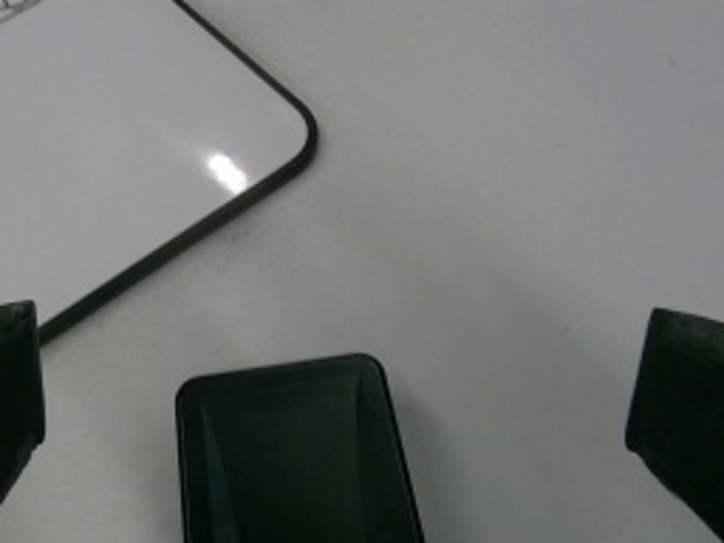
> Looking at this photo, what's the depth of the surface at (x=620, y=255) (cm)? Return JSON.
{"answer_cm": 19.9}
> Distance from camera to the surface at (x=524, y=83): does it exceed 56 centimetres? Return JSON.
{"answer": false}
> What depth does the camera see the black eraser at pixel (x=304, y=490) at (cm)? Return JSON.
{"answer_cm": 12.9}
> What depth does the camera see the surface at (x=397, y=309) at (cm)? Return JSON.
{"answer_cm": 18.2}
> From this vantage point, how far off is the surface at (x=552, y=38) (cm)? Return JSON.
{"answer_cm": 24.4}
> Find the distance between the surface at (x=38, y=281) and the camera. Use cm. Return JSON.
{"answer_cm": 17.0}
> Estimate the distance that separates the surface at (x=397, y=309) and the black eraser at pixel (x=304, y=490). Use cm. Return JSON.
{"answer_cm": 6.7}
